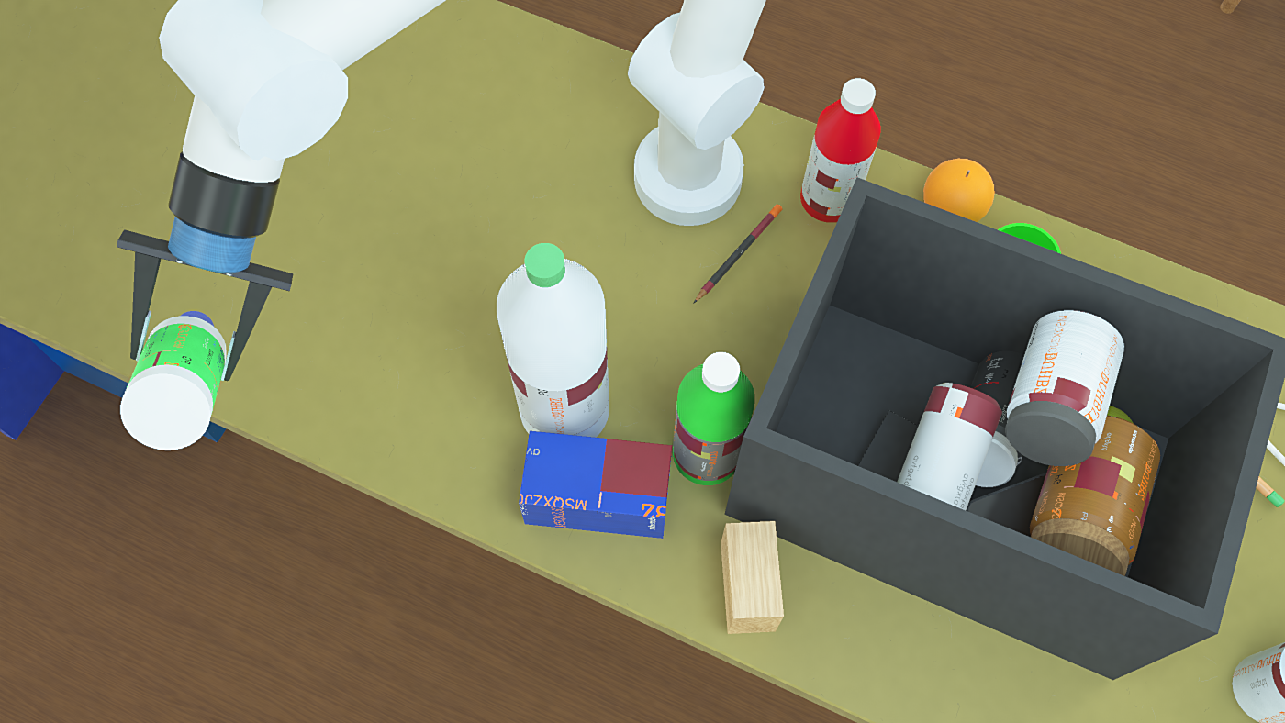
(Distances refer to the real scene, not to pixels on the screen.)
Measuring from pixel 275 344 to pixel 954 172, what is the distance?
704mm

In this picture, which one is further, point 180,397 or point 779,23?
point 779,23

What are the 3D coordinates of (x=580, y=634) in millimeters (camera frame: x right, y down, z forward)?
(-101, 446, 2050)

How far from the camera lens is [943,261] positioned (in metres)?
1.115

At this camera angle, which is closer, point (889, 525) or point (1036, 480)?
point (889, 525)

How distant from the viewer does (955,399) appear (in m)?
1.061

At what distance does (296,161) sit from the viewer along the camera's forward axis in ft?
4.395

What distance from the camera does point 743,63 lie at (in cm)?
114.2

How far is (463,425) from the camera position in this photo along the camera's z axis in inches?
48.18

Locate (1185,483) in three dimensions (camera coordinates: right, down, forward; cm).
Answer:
(48.0, 10.8, 110.8)

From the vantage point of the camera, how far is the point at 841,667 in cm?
113.6

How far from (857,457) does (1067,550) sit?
24.4cm

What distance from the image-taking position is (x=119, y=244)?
87.7 cm

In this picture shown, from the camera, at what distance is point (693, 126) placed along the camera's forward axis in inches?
44.72

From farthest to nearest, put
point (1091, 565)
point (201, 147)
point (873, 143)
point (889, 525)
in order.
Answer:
point (873, 143), point (889, 525), point (1091, 565), point (201, 147)

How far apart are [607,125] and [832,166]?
0.272m

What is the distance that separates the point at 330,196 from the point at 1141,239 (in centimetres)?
162.6

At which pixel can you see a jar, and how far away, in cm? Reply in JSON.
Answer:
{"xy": [1100, 498], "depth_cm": 101.0}
